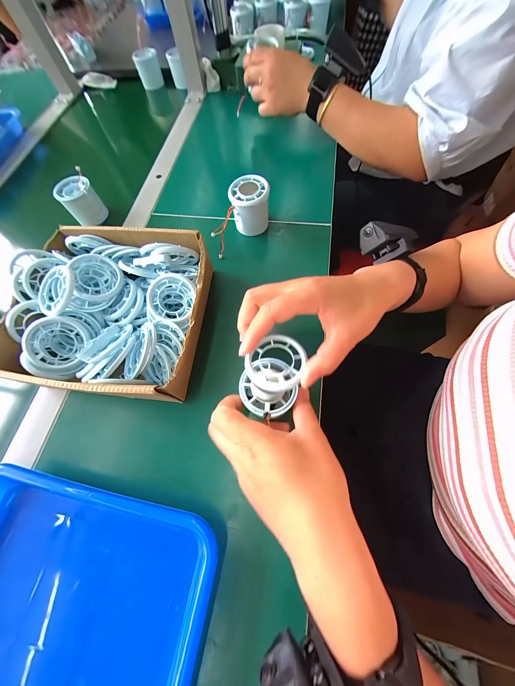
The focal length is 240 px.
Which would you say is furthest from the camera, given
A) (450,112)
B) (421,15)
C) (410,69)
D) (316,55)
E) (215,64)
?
(316,55)

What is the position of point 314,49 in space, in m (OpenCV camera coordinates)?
(0.137, -0.702, 0.577)

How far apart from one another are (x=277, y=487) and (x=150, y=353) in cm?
16.9

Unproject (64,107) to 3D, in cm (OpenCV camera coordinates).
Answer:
(-47.1, -57.2, 58.7)

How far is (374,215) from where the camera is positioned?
0.596m

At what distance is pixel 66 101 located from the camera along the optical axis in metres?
0.587

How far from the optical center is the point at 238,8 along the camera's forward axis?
0.604 metres

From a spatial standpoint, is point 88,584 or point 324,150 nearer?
point 88,584

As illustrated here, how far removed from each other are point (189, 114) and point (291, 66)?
29.9cm

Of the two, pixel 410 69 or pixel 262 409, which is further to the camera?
pixel 410 69

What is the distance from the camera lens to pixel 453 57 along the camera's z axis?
1.022 ft

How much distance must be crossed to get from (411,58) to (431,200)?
25.5cm

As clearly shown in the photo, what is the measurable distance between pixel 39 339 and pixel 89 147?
719mm

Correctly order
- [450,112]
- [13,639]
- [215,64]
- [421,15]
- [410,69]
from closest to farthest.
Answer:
1. [13,639]
2. [450,112]
3. [421,15]
4. [410,69]
5. [215,64]

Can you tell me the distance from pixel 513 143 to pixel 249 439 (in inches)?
27.13

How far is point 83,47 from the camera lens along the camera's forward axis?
0.602m

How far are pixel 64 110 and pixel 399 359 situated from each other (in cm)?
97.4

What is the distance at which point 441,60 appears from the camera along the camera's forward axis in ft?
1.087

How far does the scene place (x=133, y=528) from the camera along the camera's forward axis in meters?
0.230

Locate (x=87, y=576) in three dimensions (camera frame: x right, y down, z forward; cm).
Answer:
(-15.2, 20.9, 21.6)

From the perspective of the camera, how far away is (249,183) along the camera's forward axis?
1.110 ft

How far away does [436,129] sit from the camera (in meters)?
0.345

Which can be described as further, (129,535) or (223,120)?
(223,120)
